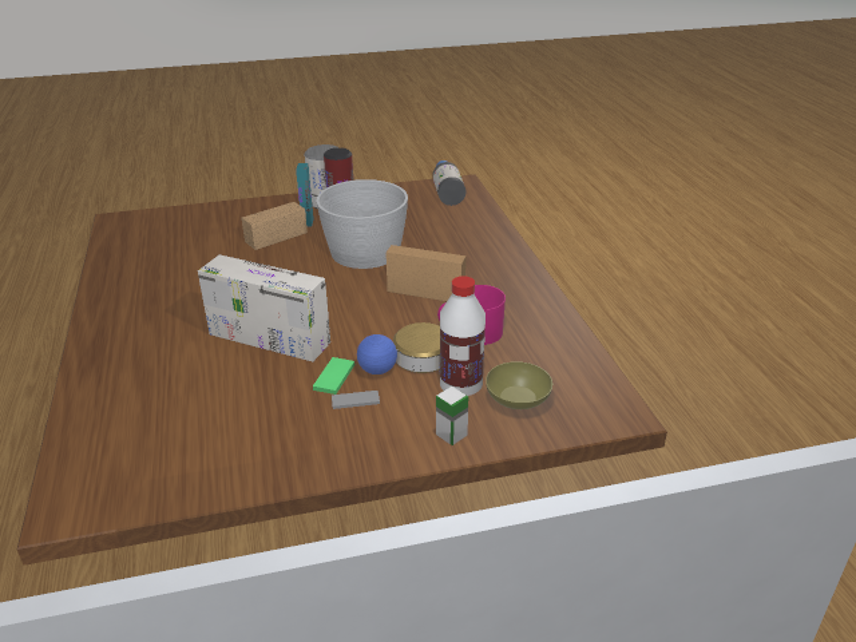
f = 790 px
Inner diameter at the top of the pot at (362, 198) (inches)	5.8
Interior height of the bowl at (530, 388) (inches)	1.0
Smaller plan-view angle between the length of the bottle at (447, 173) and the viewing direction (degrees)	7
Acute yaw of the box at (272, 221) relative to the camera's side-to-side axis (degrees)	38
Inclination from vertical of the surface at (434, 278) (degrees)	0
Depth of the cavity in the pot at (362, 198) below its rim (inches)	4.1
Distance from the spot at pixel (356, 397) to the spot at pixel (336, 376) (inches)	2.1
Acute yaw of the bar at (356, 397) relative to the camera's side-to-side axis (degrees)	9
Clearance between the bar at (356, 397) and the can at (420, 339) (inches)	2.4
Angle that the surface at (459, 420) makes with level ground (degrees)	90
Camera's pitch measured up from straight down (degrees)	56
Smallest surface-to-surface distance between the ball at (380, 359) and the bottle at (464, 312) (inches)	2.5
